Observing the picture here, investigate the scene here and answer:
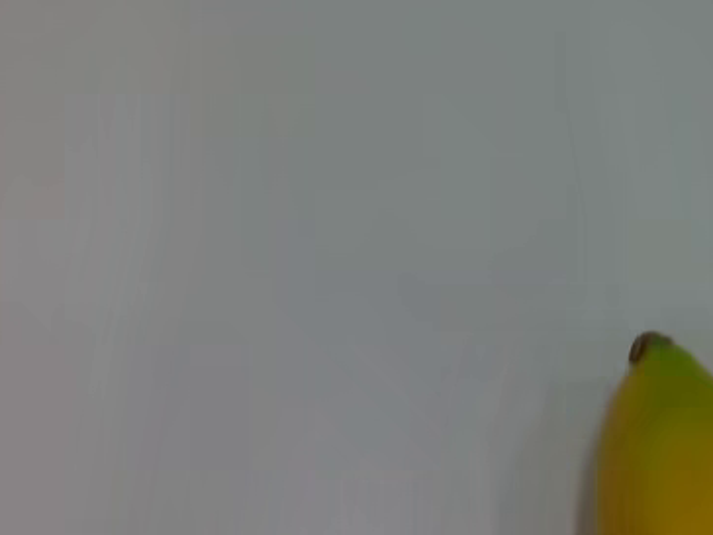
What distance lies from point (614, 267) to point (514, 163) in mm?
36

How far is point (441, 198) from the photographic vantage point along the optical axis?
0.280 metres

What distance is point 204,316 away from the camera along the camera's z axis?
10.27 inches

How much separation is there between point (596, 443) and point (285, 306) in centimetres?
7.2

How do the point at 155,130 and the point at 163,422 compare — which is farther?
the point at 155,130

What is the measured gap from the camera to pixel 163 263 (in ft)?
0.878

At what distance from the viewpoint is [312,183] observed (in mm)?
281

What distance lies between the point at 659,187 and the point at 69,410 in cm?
14.3

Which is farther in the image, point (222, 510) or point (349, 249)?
point (349, 249)

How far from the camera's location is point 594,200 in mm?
280

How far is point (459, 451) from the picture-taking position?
0.246m

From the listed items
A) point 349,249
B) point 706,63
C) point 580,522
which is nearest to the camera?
point 580,522

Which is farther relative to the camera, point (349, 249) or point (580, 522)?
point (349, 249)

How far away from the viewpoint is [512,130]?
292 mm

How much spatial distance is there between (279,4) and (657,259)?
120 millimetres

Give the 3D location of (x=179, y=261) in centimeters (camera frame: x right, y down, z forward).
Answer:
(-3.9, -0.1, 26.8)

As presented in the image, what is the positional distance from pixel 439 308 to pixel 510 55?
0.080 m

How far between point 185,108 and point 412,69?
0.058 meters

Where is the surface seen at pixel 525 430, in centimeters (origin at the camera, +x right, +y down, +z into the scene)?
(3.5, 3.4, 24.8)

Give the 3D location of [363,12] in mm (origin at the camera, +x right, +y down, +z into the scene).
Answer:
(2, -67, 313)

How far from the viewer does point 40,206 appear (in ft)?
0.905

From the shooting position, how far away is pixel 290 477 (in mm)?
242

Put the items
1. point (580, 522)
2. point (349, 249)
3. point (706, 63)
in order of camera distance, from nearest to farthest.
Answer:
1. point (580, 522)
2. point (349, 249)
3. point (706, 63)
